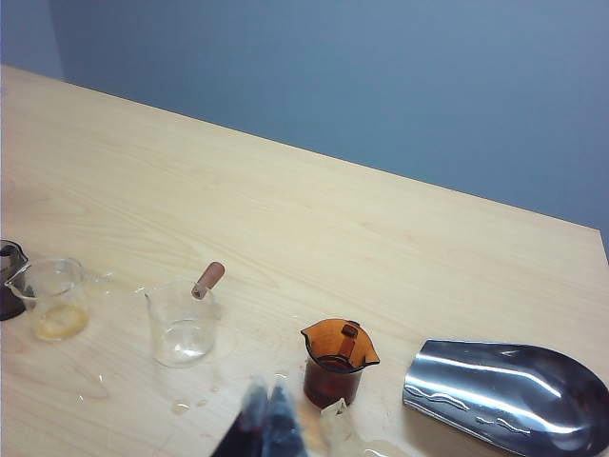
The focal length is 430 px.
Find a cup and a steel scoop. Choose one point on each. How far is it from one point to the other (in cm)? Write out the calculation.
Cup: pixel (183, 318), depth ≈ 46.4 cm
Steel scoop: pixel (525, 399), depth ≈ 39.9 cm
Gap in the image plane ≈ 33.9 cm
Depth gap = 46.4 - 39.9 = 6.5 cm
Distance = √(gap in the image plane² + depth gap²) = √(33.9² + 6.5²) = 34.5 cm
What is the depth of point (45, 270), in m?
0.473
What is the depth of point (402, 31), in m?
0.675
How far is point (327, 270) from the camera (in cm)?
55.7
